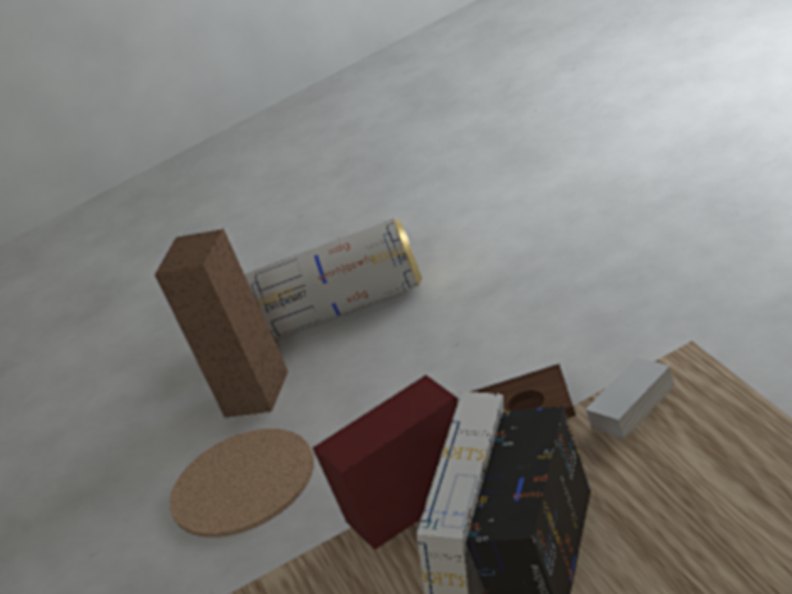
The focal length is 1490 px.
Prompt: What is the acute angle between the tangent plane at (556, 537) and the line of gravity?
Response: 0 degrees

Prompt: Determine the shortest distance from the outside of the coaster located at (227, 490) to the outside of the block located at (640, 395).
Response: 18.5 cm

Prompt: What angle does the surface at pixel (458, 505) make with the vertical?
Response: 77 degrees

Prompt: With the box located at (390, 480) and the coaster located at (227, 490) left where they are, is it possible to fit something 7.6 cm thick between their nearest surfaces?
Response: no

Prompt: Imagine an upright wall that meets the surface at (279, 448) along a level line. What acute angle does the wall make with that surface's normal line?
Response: 0 degrees

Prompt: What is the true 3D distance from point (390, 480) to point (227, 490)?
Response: 15.1 cm

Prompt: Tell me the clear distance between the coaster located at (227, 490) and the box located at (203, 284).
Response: 2.2 cm

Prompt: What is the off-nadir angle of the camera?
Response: 59 degrees

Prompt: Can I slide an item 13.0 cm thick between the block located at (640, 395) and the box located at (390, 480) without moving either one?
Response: no

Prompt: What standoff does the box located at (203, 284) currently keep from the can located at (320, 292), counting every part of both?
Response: 2.2 cm

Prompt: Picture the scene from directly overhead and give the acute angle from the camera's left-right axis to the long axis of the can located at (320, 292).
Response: 10 degrees

